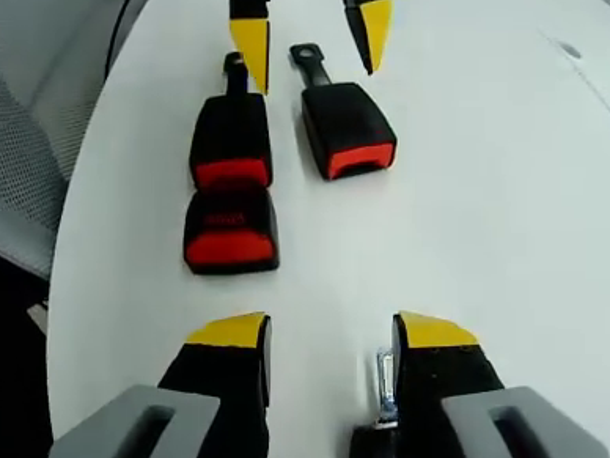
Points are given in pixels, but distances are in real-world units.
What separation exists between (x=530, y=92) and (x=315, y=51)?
0.787 feet

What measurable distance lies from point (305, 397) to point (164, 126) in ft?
0.700

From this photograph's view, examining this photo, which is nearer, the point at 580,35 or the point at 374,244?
the point at 374,244

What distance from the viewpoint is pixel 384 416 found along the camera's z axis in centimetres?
14.6

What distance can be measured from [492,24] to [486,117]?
21.7 cm

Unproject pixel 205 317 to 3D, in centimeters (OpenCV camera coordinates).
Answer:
(-5.3, 4.9, 17.1)

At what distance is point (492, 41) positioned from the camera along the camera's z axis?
1.052ft

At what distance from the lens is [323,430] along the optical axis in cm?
14.5

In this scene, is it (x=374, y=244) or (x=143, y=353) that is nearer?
(x=143, y=353)

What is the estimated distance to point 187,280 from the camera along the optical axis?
0.591ft

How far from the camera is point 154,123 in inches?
9.35

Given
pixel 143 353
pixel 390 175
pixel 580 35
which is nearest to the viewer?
pixel 143 353

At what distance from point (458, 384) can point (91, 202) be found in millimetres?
234

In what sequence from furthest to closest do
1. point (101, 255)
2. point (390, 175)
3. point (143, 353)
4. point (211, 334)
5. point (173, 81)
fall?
1. point (173, 81)
2. point (390, 175)
3. point (101, 255)
4. point (143, 353)
5. point (211, 334)

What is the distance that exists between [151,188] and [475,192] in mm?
225

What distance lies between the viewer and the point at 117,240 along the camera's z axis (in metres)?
0.189

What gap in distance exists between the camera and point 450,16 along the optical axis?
0.341 metres

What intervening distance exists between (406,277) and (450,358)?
105mm

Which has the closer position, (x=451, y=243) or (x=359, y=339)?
(x=359, y=339)

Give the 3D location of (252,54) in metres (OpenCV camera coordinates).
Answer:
(-0.031, -0.097, 0.167)

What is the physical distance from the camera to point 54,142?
22.1 centimetres

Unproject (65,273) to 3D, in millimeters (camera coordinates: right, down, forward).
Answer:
(-154, 35, 175)

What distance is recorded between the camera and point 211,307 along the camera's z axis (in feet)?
0.570
